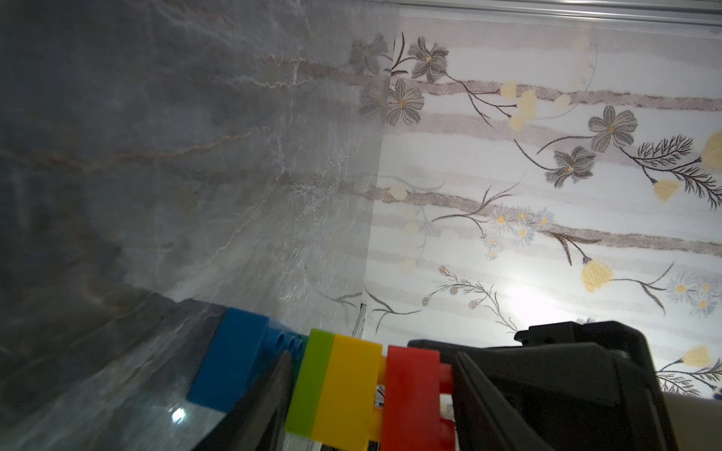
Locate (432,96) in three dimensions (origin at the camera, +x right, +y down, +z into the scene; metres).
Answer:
(0.163, -0.299, 0.631)

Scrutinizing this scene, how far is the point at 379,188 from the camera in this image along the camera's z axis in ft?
2.274

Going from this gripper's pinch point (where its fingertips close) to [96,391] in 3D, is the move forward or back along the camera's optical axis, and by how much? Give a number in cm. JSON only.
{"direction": "back", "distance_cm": 3.5}

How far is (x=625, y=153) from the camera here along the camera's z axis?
586 millimetres

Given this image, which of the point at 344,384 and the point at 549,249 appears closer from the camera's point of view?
the point at 344,384

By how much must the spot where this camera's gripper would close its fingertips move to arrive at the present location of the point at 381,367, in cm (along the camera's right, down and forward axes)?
(0.5, 0.1, 0.1)

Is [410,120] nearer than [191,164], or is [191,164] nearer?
[191,164]

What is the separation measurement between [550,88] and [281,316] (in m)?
0.733

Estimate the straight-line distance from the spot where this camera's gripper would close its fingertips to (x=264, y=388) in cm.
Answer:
3.8

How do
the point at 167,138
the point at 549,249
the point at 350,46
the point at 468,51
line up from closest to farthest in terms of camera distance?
the point at 167,138
the point at 350,46
the point at 468,51
the point at 549,249

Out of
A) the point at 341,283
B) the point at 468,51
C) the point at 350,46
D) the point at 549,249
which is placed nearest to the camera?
the point at 350,46

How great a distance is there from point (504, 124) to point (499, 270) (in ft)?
1.159

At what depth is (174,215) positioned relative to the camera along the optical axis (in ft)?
0.246

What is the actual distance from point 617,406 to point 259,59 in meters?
0.196

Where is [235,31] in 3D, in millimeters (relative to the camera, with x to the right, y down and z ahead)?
(-47, -64, 89)

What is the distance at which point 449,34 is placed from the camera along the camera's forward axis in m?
0.603

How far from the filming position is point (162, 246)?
2.86 inches

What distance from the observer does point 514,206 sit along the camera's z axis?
2.129 ft

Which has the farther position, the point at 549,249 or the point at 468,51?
the point at 549,249

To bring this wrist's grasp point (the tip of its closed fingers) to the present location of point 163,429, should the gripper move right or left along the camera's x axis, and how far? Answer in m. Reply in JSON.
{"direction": "left", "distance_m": 0.067}

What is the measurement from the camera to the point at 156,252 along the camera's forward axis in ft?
0.234

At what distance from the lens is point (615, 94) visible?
1.867ft

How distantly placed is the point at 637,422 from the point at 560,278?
703 mm

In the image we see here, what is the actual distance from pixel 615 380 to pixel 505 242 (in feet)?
2.057

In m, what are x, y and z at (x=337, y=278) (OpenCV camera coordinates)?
(-0.038, 0.065, 0.319)

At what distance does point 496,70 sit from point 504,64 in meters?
0.020

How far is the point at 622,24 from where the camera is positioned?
543 millimetres
